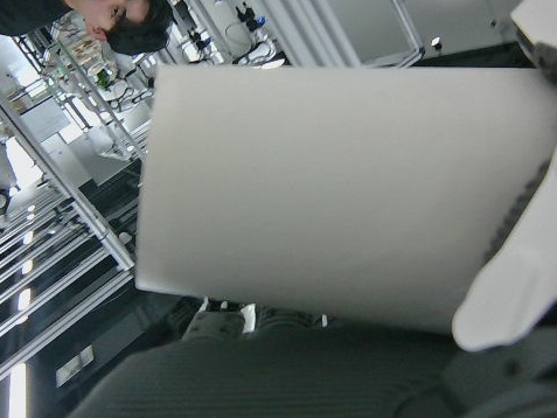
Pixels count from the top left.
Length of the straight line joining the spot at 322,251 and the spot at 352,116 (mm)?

Around 29 millimeters

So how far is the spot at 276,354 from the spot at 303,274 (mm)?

Around 22 millimeters

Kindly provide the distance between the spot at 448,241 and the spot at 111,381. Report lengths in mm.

Around 70 millimeters

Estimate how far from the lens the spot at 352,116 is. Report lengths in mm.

Around 114 millimeters

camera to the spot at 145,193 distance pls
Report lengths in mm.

Around 120 millimeters

